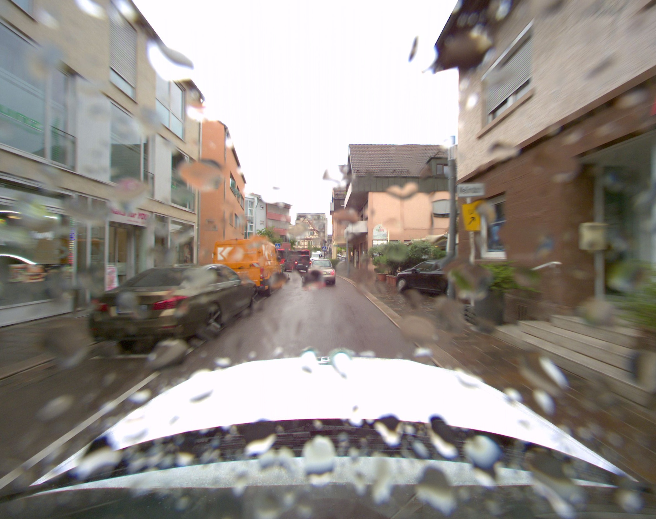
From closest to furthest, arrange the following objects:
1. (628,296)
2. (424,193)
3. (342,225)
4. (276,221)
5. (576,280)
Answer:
(628,296)
(576,280)
(424,193)
(342,225)
(276,221)

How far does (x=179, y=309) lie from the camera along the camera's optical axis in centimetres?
446

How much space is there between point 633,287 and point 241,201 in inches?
1229

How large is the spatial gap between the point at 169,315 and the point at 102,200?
20.0ft

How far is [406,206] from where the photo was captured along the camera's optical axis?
2360 centimetres

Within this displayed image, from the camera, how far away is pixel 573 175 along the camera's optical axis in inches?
170

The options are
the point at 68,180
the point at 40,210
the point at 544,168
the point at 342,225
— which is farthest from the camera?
the point at 342,225

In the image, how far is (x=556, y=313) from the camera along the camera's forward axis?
4.32 metres

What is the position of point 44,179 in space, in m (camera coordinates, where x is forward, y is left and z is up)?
(6.19, 6.67, 1.86)

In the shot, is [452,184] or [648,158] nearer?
[648,158]

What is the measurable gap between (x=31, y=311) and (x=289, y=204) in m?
53.7

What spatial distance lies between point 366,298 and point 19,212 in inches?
390

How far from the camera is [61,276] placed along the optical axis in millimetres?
6723

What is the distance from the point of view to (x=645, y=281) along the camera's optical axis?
2468 mm

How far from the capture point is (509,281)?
5431 millimetres

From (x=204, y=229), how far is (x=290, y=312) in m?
12.9

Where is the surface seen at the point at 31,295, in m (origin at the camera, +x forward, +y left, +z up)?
(6.01, 6.73, -0.80)

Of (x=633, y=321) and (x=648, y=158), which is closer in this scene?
(x=633, y=321)

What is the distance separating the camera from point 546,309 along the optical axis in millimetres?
4574

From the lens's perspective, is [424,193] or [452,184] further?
[424,193]

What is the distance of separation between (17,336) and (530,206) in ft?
35.3

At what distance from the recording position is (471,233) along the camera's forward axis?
7.51 m

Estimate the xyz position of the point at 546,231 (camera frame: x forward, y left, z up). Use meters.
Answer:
(4.63, -3.71, 0.46)
